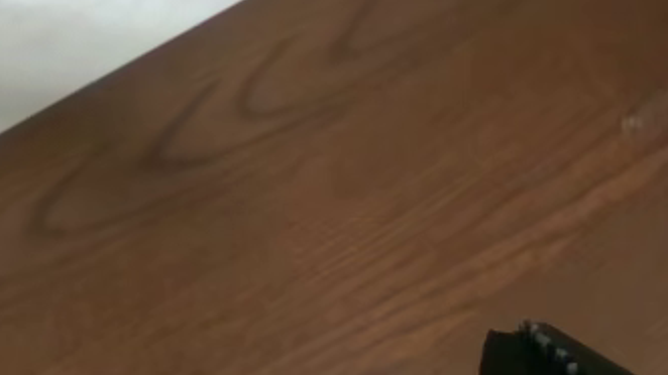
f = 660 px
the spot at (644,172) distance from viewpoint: 58 centimetres.
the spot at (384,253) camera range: 54 centimetres.
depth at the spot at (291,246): 53 centimetres.
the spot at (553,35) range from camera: 63 centimetres.
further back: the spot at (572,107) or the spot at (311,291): The spot at (572,107).
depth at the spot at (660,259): 55 centimetres.
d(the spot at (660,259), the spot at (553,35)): 22 centimetres.
